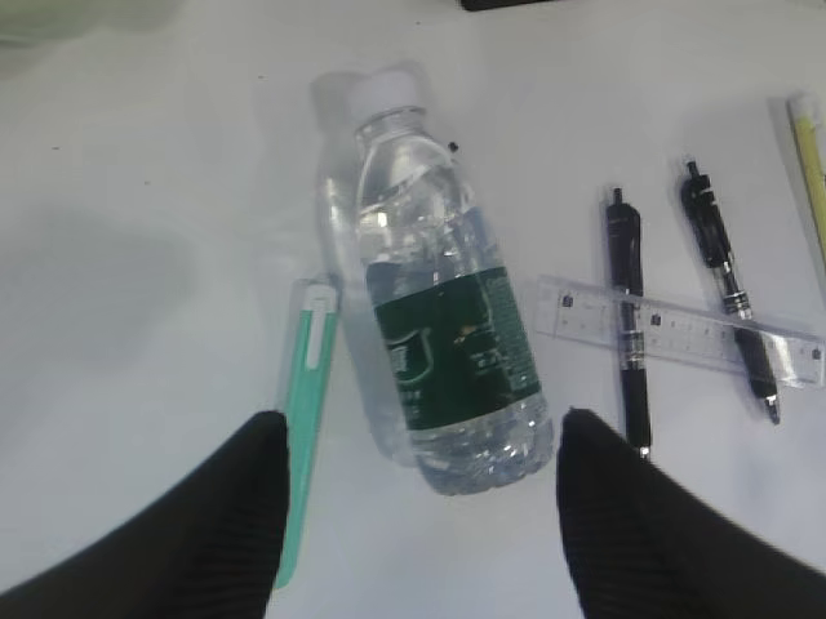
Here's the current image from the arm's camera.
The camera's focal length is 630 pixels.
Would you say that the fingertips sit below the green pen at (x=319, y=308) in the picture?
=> Yes.
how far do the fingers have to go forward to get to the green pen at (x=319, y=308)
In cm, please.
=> 15.8 cm.
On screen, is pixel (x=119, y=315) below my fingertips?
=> No.
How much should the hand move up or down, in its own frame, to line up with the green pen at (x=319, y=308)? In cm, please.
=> 3.3 cm down.
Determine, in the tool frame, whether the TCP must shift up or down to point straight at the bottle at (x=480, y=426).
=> Down.
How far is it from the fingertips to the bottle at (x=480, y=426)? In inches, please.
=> 5.2 in.
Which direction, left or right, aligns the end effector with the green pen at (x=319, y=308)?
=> Left.
